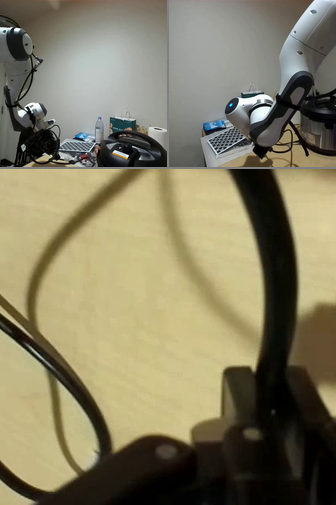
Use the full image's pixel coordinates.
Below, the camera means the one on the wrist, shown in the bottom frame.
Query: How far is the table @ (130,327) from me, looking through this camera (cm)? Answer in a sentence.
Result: The table @ (130,327) lies at roughly 33.6 cm from the camera.
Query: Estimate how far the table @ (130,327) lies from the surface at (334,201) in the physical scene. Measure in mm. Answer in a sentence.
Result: Between the surface at (334,201) and the table @ (130,327), the distance is 133 mm.
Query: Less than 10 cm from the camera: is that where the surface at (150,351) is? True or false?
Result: false
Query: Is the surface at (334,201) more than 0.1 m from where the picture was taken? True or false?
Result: true
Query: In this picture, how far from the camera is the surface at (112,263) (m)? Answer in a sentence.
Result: The range from the camera to the surface at (112,263) is 0.327 m.
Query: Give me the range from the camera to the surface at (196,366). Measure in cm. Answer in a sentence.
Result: The estimated depth of the surface at (196,366) from the camera is 32.0 cm.
